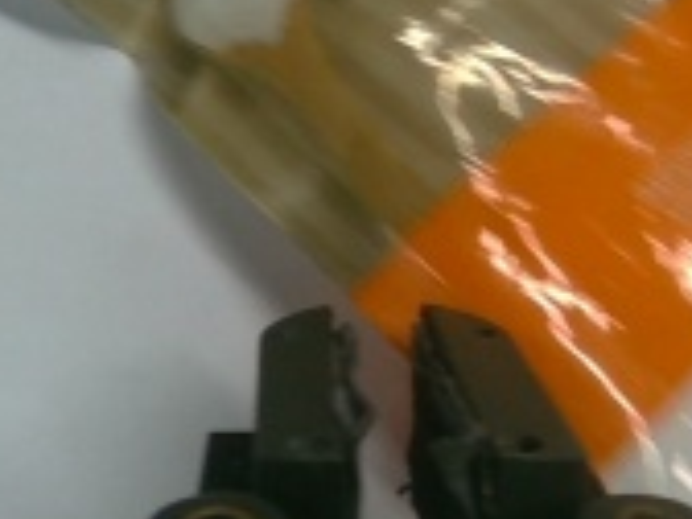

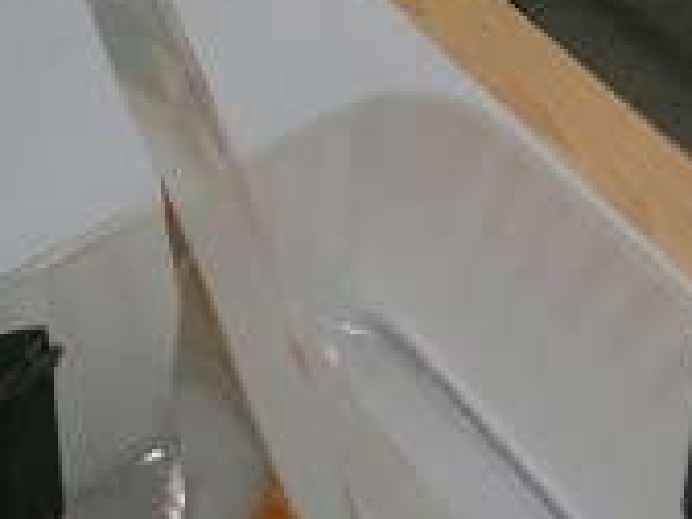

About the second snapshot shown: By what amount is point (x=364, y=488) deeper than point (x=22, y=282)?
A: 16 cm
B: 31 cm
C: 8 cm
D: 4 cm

C

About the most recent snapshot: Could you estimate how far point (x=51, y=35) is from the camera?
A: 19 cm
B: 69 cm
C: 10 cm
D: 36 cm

D

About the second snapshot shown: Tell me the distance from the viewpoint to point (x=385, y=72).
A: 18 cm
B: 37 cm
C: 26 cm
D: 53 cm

B

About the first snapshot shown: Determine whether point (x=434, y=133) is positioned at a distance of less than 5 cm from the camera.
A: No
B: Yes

A

